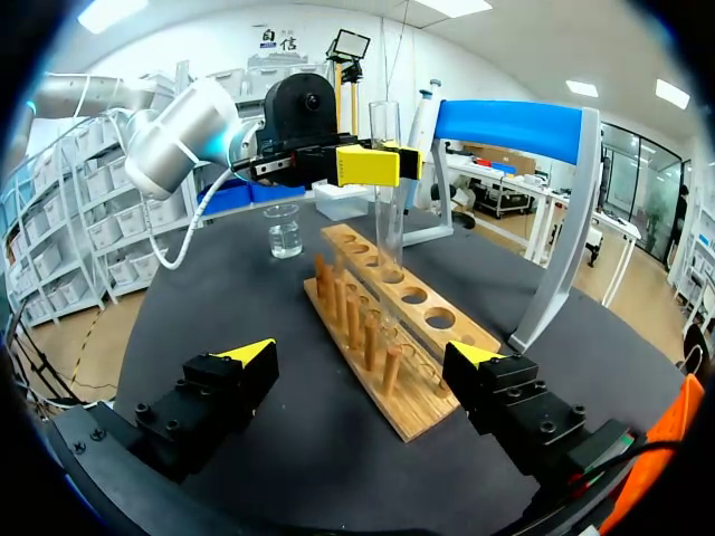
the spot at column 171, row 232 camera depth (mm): 1538
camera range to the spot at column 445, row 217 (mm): 467
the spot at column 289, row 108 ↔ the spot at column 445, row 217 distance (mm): 382
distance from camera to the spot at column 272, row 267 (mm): 382
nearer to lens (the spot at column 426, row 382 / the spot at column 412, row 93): spot at column 426, row 382
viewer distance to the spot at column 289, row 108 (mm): 171
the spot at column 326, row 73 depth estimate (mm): 1386
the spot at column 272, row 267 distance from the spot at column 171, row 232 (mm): 1908
